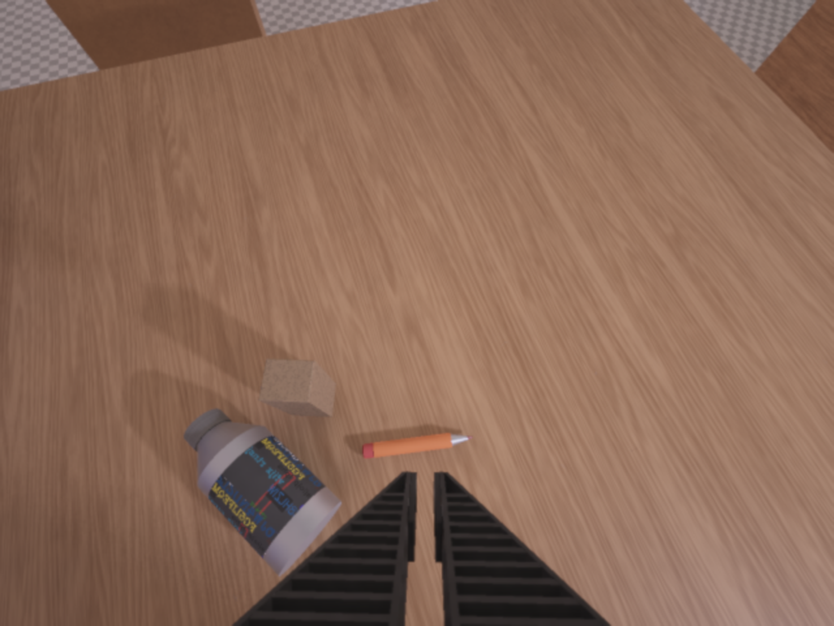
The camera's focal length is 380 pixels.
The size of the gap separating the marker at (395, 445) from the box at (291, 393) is 35 millimetres.
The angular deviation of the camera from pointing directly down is 22°.
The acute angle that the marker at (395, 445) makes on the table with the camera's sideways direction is 7°.
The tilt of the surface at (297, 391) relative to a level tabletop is 0°.
